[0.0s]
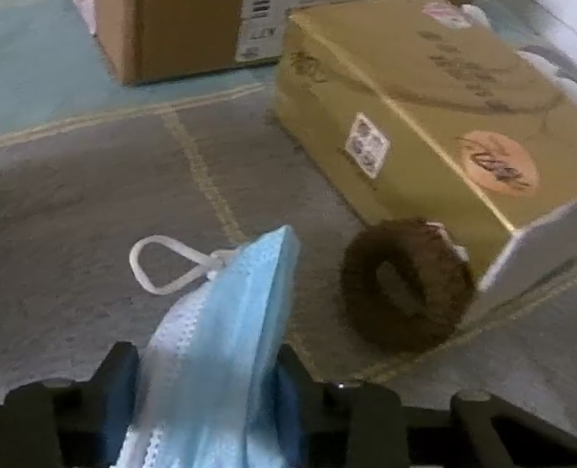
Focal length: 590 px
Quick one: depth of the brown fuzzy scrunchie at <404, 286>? The brown fuzzy scrunchie at <404, 286> lies at roughly 20.5 cm from the camera.
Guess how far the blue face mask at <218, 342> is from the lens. The range from the camera to the blue face mask at <218, 342> is 13.4 cm.
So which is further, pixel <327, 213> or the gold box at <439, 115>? Depth comparison of pixel <327, 213> and the gold box at <439, 115>: the farther is pixel <327, 213>.
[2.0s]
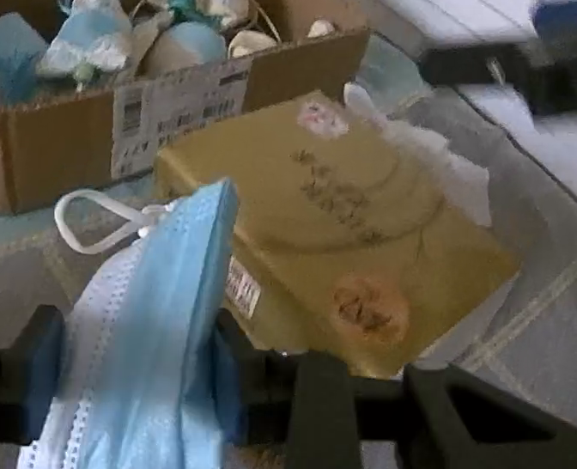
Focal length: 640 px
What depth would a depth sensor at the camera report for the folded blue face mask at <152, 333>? The estimated depth of the folded blue face mask at <152, 333> from the camera is 13.1 cm.
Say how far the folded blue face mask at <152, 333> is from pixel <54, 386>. distance from the folded blue face mask at <152, 333> to pixel <54, 386> is roughly 2.4 cm
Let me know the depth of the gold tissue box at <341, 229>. The gold tissue box at <341, 229> is at a depth of 24.2 cm.
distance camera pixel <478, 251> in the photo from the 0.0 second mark The depth of pixel <478, 251> in the photo from the 0.0 second mark is 18.3 cm.
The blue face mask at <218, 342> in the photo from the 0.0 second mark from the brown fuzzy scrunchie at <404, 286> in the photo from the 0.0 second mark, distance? In the real scene, the blue face mask at <218, 342> in the photo from the 0.0 second mark and the brown fuzzy scrunchie at <404, 286> in the photo from the 0.0 second mark are separated by 9.1 cm, point to point.
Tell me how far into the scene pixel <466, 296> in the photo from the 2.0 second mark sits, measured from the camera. In camera coordinates, pixel <466, 296> in the photo from the 2.0 second mark has a depth of 23.7 cm.
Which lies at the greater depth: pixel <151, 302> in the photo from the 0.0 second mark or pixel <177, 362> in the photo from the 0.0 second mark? Between pixel <151, 302> in the photo from the 0.0 second mark and pixel <177, 362> in the photo from the 0.0 second mark, the more distant from the lens is pixel <151, 302> in the photo from the 0.0 second mark.
